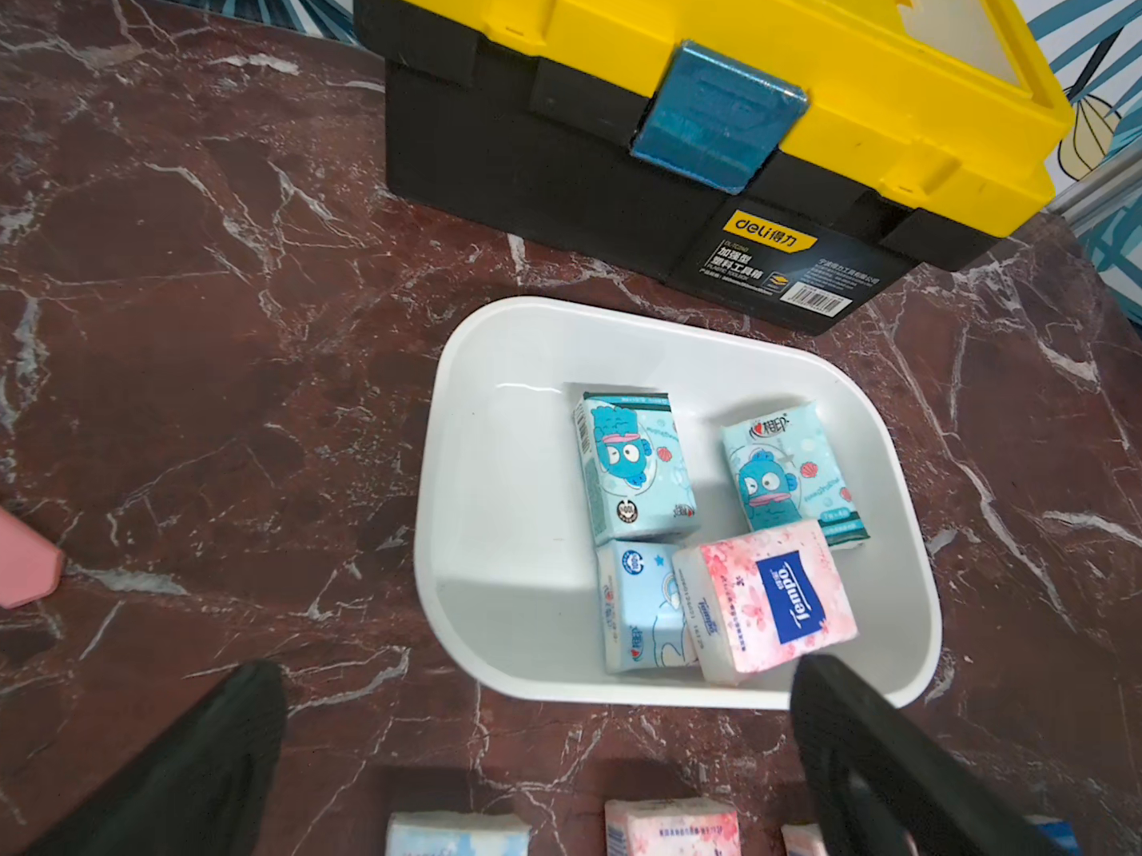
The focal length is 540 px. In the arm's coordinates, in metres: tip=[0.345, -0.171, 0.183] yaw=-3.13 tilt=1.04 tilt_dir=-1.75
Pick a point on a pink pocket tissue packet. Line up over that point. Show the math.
Pink pocket tissue packet: at (764, 598)
Where the gripper would land: (416, 699)
Gap right in the picture ~ 0.139 m
Gap up in the picture ~ 0.035 m
Picture right, in the arm's axes = (cos(yaw), sin(yaw)) = (cos(-3.13), sin(-3.13)) = (-1.000, -0.012)
Picture up, in the arm's axes = (-sin(yaw), cos(yaw)) = (0.012, -1.000)
Move = gap right * picture right + gap up * picture up = 0.139 * (-1.000, -0.012) + 0.035 * (0.012, -1.000) = (-0.139, -0.037) m
Goal = tip + move = (0.345, -0.171) + (-0.139, -0.037) = (0.206, -0.208) m
Length of the move = sqrt((-0.139)**2 + (-0.037)**2) = 0.144 m
Lined up before moving (within 0.02 m)? 0.144 >= 0.02, so no
